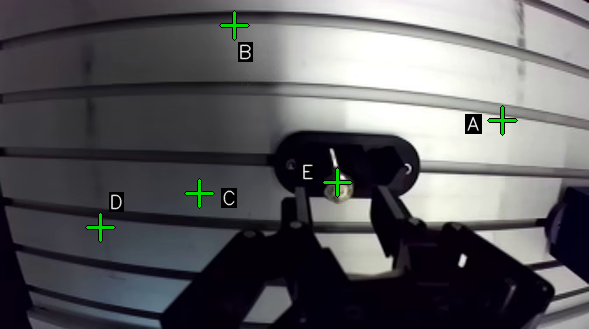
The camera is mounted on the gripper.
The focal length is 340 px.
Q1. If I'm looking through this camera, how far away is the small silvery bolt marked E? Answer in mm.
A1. 188

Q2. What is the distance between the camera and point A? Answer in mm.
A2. 227

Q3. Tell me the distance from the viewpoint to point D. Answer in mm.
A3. 251

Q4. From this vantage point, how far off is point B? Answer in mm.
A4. 213

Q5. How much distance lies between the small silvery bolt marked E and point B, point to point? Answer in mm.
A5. 126

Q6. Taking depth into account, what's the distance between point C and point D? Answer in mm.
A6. 97

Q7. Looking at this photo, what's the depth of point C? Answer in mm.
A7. 243

